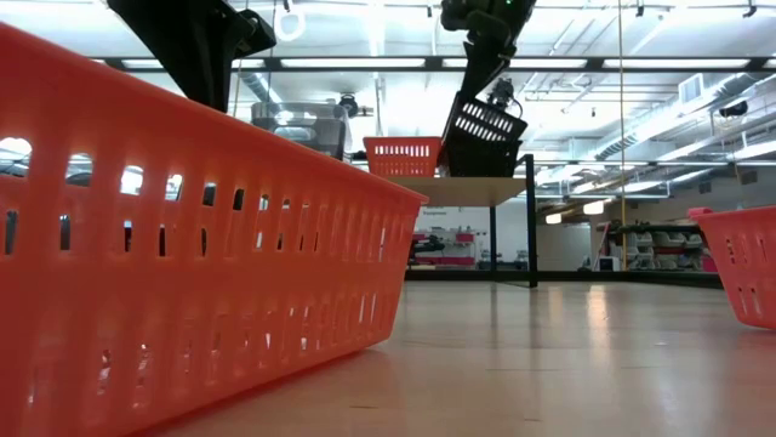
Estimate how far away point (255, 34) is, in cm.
36.3
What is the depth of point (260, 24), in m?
0.331
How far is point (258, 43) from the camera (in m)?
0.362
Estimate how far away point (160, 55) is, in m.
0.259
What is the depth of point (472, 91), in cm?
55.0
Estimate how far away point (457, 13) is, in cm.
53.4
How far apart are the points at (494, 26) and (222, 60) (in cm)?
31.7
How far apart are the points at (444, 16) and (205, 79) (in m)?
0.387
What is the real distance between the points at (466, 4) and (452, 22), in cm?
4.5
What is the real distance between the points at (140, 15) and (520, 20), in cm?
44.6
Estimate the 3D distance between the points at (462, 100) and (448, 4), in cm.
12.3
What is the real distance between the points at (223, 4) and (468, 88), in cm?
34.3
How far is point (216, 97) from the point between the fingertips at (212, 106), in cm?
1.1
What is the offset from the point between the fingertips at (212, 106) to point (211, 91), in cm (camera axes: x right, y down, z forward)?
0.3, -0.7, -0.9
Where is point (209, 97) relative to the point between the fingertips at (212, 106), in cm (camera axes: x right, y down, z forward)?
0.3, -0.2, -1.2
